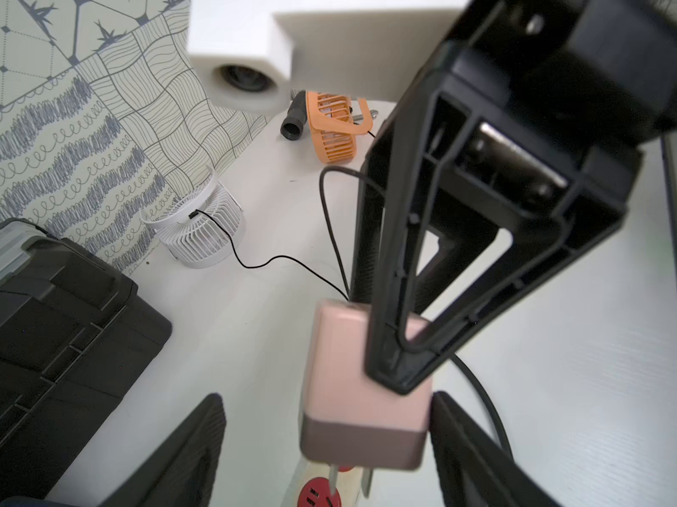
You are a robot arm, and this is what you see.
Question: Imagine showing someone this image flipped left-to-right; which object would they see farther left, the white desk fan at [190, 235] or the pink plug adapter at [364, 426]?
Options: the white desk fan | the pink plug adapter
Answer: the pink plug adapter

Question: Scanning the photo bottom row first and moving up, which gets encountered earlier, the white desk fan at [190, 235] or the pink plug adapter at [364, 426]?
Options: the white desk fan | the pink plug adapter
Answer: the pink plug adapter

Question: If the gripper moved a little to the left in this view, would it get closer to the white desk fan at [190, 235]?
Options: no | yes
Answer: yes

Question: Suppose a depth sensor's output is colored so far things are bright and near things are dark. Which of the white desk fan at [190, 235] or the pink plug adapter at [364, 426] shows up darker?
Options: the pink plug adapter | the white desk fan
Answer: the pink plug adapter

